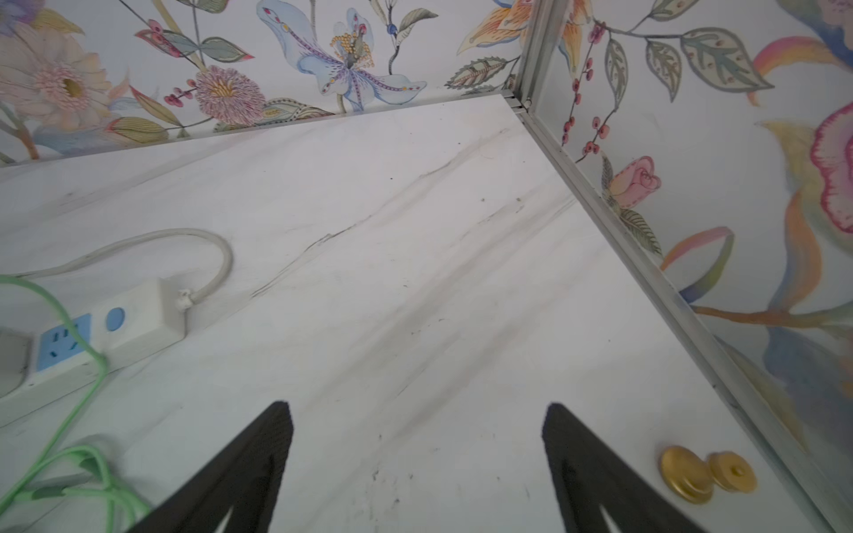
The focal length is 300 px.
Operator: The white charger block seen at (149,328), left or right of the fingertips, and how much?
Robot: 21.4 cm left
Operator: How far is the white charger block seen at (149,328) in front of your fingers, counting only the gripper's forward direction?
Robot: ~12.3 cm
Operator: how far till the fingertips are even with the round blue button
Robot: ~13.3 cm
Operator: does the gripper need to shift right to line up with the round blue button
Robot: No
